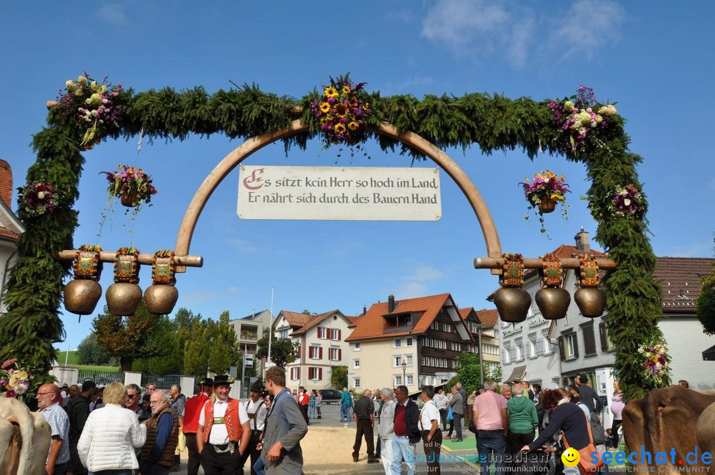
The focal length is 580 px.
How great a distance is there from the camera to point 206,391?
10.4 m

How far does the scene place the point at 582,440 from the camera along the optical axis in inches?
286

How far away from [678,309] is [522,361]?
19092mm

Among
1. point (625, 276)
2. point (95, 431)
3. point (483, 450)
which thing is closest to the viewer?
point (95, 431)

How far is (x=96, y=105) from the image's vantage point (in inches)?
293

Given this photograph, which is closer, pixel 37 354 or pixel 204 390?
pixel 37 354

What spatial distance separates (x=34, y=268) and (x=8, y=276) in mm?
669

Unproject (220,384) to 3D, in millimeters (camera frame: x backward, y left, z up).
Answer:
(-7797, 1857, -1991)

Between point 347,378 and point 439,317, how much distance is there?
15.4m

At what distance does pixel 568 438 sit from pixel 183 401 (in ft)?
38.2

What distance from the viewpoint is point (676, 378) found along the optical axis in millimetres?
28641

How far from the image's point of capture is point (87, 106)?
24.5ft

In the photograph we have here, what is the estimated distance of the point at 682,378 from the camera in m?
27.8

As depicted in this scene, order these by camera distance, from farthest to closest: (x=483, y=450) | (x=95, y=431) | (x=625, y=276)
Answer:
1. (x=483, y=450)
2. (x=625, y=276)
3. (x=95, y=431)

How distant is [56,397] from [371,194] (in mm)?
4347

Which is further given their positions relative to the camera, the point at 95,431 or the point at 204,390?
the point at 204,390

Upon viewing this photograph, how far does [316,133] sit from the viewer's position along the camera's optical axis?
305 inches

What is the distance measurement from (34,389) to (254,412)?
16.1ft

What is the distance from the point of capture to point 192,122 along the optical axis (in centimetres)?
764

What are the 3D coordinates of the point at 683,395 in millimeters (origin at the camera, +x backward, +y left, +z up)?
(-4102, -2318, -1123)

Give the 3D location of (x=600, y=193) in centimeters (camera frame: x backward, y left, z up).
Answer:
(-766, -322, 58)

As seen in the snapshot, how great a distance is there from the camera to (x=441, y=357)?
68.2 m
